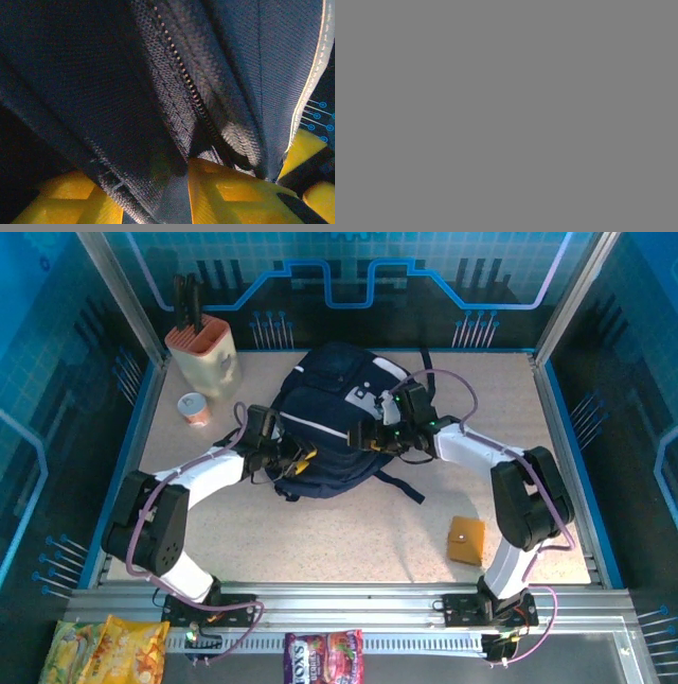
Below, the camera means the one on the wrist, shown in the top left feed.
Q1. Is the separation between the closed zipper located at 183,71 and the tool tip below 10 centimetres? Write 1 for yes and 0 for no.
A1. 1

